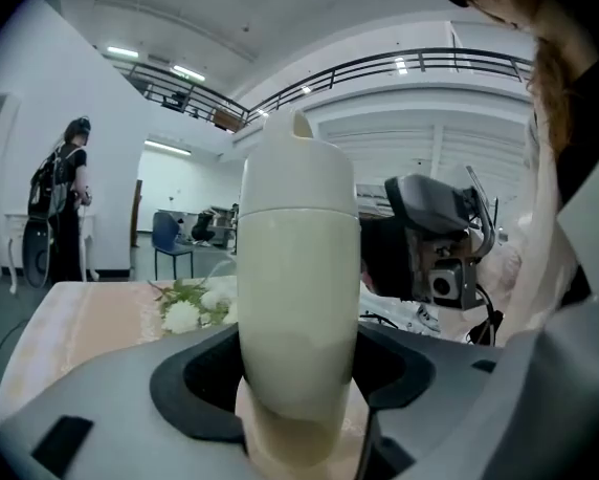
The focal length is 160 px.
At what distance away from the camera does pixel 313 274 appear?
0.321 ft

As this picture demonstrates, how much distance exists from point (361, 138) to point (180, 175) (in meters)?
4.295

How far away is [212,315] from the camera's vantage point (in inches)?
10.46

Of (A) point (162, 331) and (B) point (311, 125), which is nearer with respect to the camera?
(A) point (162, 331)

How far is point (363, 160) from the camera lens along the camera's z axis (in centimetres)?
297.9

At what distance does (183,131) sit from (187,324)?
13.930ft

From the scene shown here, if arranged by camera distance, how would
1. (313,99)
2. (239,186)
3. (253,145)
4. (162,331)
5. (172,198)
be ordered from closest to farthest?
(162,331), (313,99), (253,145), (172,198), (239,186)

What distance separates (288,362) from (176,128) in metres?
4.380

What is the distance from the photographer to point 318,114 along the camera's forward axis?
1.812 m

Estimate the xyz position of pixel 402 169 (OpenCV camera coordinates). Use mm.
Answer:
(2070, -1433, 2731)

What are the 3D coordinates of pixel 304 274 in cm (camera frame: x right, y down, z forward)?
(0.3, 2.1, 9.7)

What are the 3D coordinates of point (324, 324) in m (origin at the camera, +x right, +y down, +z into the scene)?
(0.017, 0.057, 0.098)

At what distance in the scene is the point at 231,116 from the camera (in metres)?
3.184

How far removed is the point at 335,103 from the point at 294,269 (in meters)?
2.404

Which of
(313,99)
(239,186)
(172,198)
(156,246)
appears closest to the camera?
(156,246)

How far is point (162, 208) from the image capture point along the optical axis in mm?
3253

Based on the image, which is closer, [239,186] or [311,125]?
[311,125]

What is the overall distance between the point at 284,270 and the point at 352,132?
283.2 cm

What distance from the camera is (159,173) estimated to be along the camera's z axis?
301.2cm

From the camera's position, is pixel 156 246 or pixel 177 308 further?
pixel 156 246

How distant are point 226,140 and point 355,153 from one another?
2.905 metres

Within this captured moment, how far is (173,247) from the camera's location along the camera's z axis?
1.654 m

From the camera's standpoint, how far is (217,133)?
2996 millimetres
